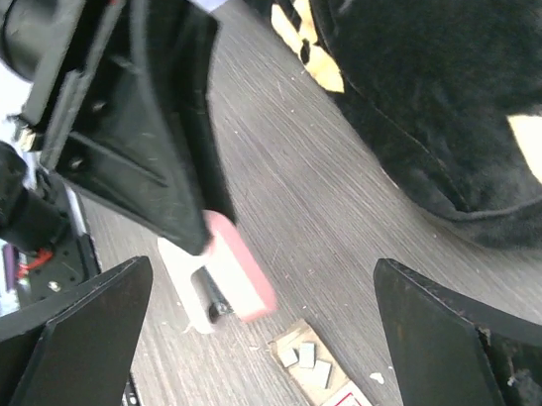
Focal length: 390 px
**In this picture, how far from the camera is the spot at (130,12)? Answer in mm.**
161 mm

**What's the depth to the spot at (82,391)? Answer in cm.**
9.3 cm

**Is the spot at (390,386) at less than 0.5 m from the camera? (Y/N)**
Y

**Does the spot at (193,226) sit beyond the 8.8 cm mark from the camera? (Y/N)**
Y

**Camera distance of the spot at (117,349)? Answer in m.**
0.116 m

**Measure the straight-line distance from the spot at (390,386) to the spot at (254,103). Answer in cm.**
35.8 cm

